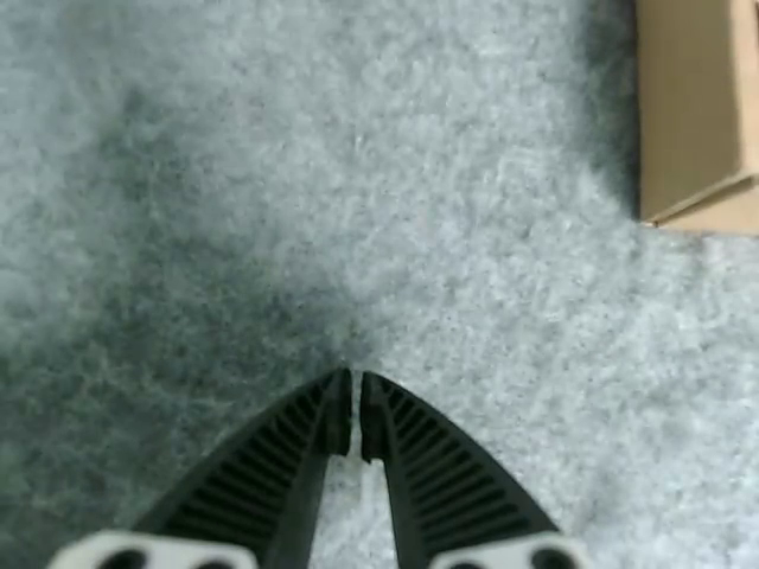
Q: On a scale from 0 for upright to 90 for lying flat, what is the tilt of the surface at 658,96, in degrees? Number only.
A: 2
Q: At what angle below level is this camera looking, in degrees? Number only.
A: 82
